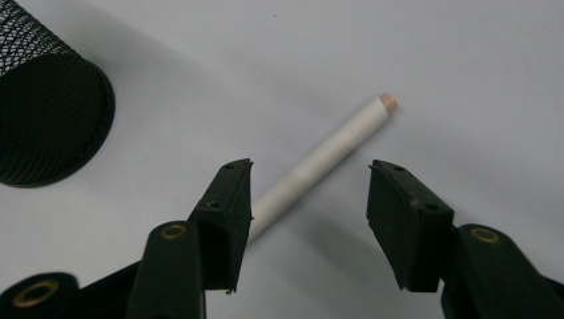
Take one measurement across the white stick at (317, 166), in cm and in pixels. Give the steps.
Actual span: about 1.2 cm
Opposite edges: (308, 156), (325, 175)
Span in the image = sqrt((325 - 308)^2 + (175 - 156)^2) = 25 px
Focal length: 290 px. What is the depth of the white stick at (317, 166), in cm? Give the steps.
Depth = focal length * actual span / span in the image = 290 * 1.2 / 25 = 13.9 cm
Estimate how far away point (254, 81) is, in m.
0.163
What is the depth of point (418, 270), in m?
0.072
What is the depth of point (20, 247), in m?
0.151
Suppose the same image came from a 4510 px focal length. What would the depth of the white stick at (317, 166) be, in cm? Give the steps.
Depth = focal length * actual span / span in the image = 4510 * 1.2 / 25 = 216.5 cm
